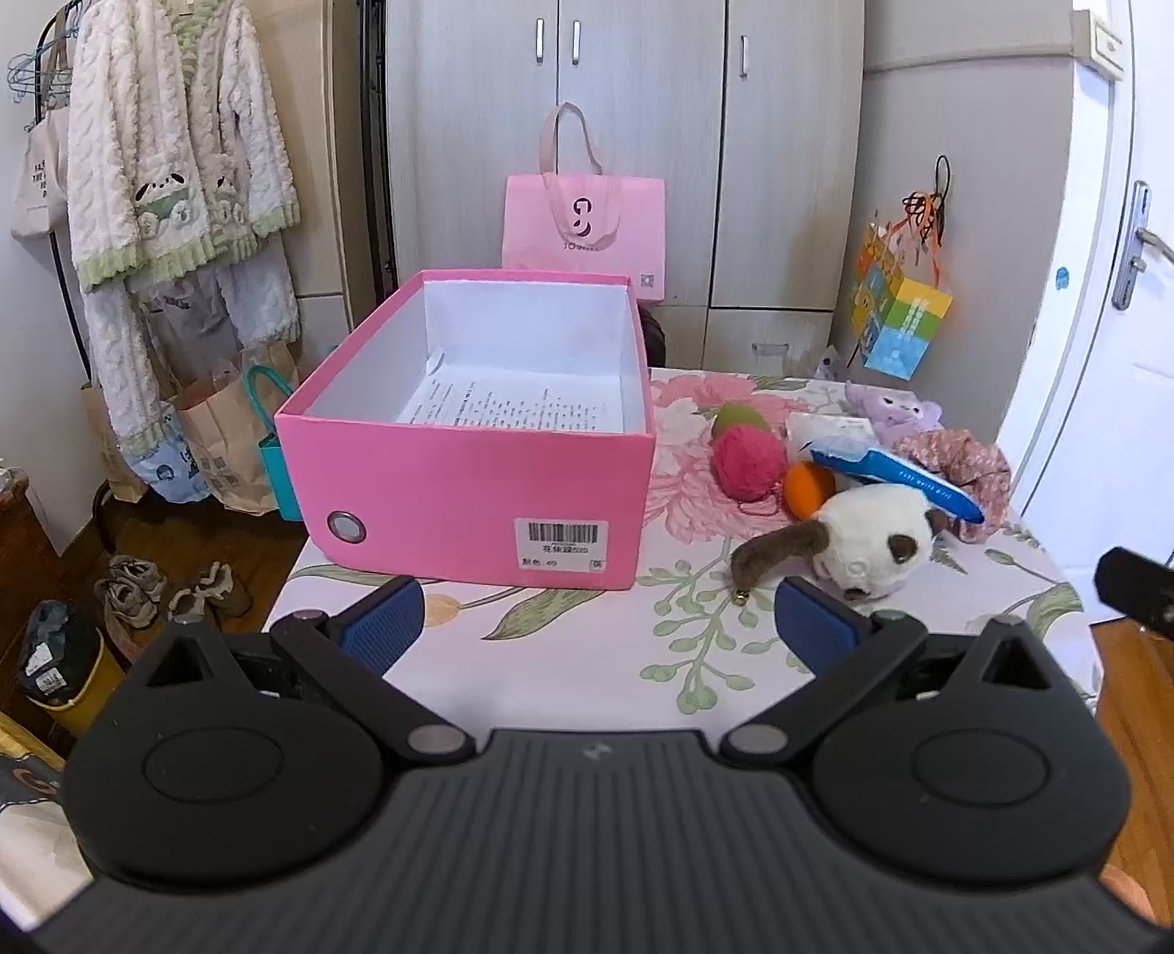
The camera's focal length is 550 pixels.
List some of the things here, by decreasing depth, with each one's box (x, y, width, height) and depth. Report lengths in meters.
- pink tote bag: [502, 102, 164, 199]; 0.992 m
- brown paper bag: [176, 343, 123, 172]; 0.965 m
- colorful paper bag: [852, 218, 100, 162]; 0.804 m
- purple plush toy: [845, 383, 97, 65]; 0.452 m
- pink yarn ball: [712, 424, 75, 79]; 0.385 m
- orange ball: [781, 461, 55, 59]; 0.362 m
- pink scrunchie: [892, 429, 119, 113]; 0.347 m
- blue plastic packet: [808, 437, 177, 87]; 0.325 m
- pink cardboard box: [276, 270, 379, 319]; 0.257 m

